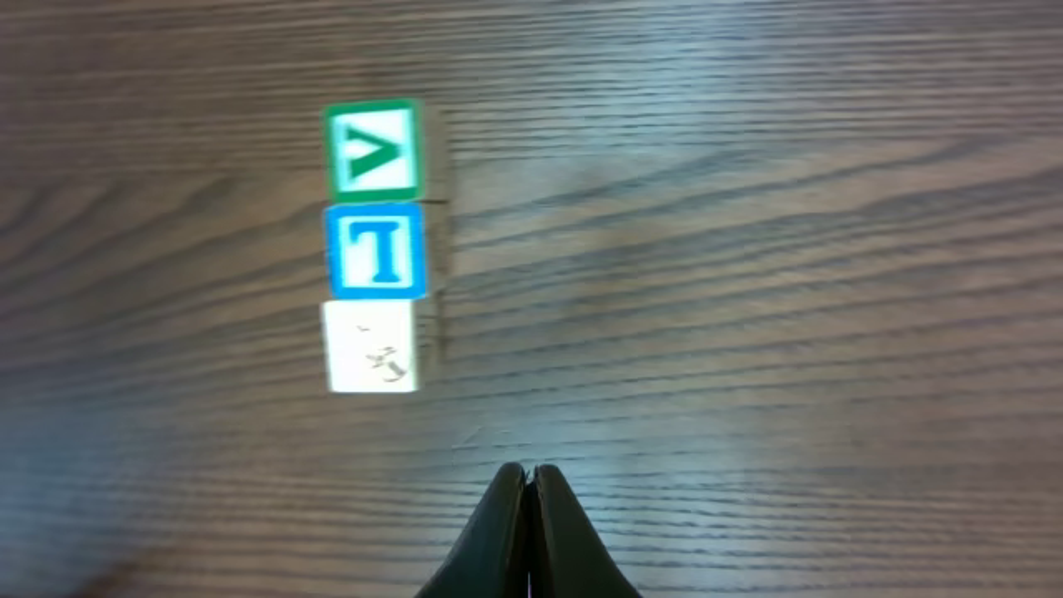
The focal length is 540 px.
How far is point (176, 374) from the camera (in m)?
0.217
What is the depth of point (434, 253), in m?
0.195
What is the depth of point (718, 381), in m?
0.189
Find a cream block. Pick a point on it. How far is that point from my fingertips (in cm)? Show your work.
Where the fingertips would meet: at (525, 494), depth ≈ 9.5 cm
Cream block: at (369, 346), depth ≈ 17.2 cm
Forward = object depth - fingertip depth = 17.2 - 9.5 = 7.7 cm
Right of the fingertips ≈ -5.0 cm
Down from the fingertips ≈ -1.9 cm
Total distance = √(forward² + right² + down²) = √(7.7² + (-5.0)² + (-1.9)²) = 9.4 cm
